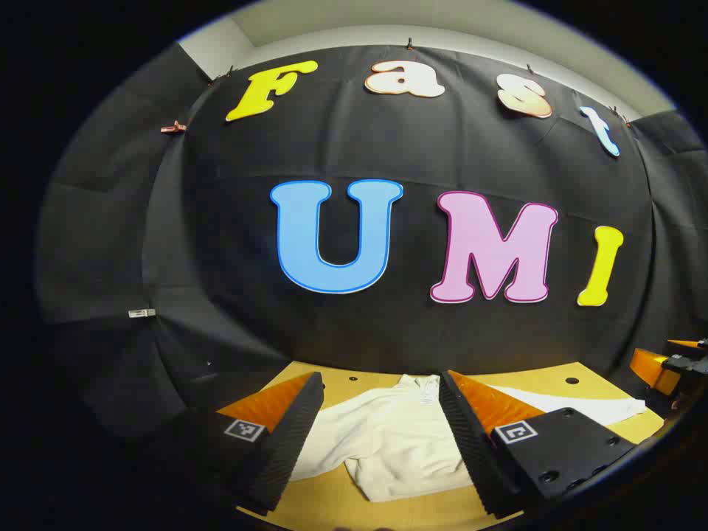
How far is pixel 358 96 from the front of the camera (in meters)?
0.482

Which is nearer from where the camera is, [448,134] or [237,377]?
[448,134]

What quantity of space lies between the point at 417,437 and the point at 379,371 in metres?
0.314

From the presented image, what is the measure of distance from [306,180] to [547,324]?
2.665ft

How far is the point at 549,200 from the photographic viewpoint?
428 mm

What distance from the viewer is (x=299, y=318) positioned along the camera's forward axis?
0.652m

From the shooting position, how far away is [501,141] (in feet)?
1.387

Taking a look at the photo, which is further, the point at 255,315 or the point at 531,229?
the point at 255,315

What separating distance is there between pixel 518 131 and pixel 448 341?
68.3cm

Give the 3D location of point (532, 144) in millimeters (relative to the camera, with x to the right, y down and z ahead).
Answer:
(441, -363, 399)

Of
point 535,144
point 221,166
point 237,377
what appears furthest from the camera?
point 237,377

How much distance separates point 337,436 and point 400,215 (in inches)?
23.06

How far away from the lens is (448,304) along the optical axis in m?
0.553

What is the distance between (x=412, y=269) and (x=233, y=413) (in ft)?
1.690

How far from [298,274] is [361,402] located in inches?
16.18

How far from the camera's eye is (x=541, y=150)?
0.395 metres

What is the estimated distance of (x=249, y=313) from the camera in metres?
0.680

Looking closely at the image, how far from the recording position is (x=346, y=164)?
1.730 ft

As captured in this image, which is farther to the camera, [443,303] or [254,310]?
[254,310]

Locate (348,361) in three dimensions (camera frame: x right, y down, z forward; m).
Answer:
(-0.023, 0.326, 0.659)

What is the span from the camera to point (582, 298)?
447 millimetres

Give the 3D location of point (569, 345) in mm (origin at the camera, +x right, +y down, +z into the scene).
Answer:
(699, 301, 487)

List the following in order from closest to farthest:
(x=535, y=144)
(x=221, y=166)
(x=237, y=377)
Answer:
1. (x=535, y=144)
2. (x=221, y=166)
3. (x=237, y=377)
